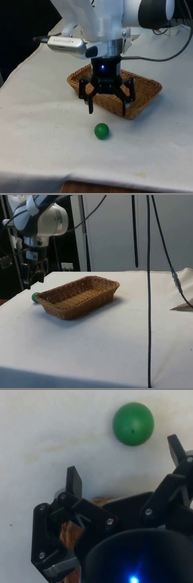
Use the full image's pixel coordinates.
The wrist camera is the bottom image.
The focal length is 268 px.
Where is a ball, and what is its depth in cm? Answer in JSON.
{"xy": [133, 423], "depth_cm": 26.6}
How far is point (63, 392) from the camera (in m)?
0.296
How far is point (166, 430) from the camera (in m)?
0.301
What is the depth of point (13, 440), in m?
0.334
